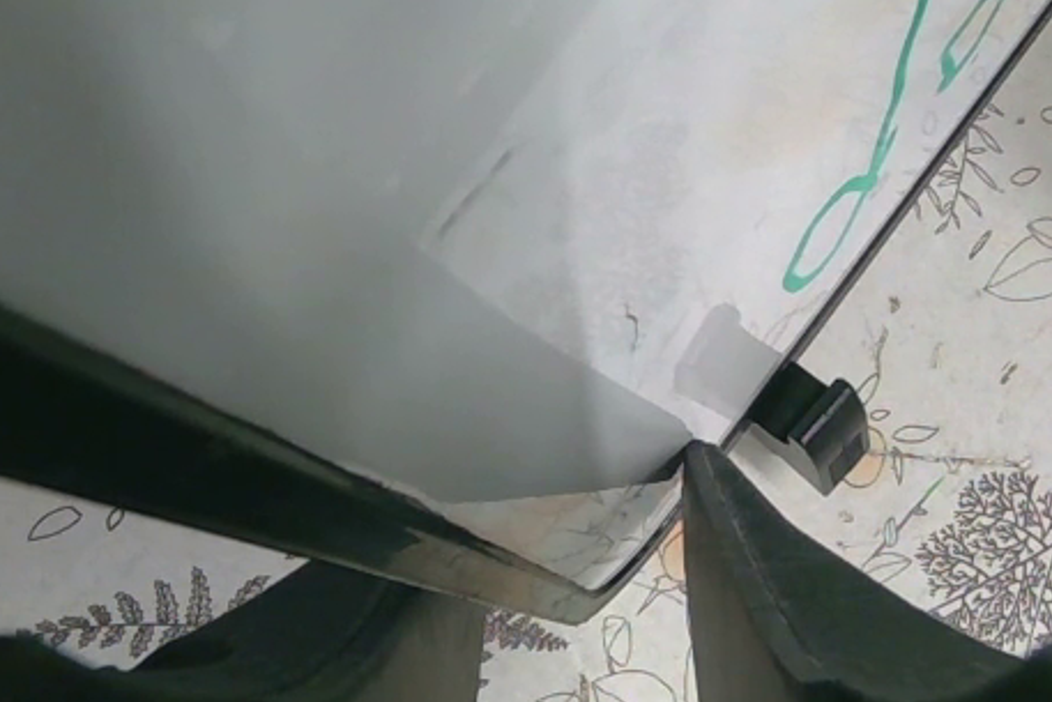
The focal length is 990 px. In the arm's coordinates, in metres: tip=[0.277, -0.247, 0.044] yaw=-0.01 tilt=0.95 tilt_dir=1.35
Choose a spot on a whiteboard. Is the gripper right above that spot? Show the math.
Whiteboard: at (367, 81)
Going straight down, the gripper lands at: (591, 458)
Error right in the picture ≈ -0.038 m
Error up in the picture ≈ 0.027 m
Picture right, in the arm's axes = (cos(yaw), sin(yaw)) = (cos(-0.01), sin(-0.01)) = (1.000, -0.010)
Picture up, in the arm's axes = (-sin(yaw), cos(yaw)) = (0.010, 1.000)
Move = error right * picture right + error up * picture up = -0.038 * (1.000, -0.010) + 0.027 * (0.010, 1.000) = (-0.038, 0.027) m
New position = tip + move = (0.277, -0.247) + (-0.038, 0.027) = (0.239, -0.220) m
Distance to move = sqrt((-0.038)^2 + 0.027^2) = 0.047 m
Lined up (within 0.02 m)? 0.047 >= 0.02, so no
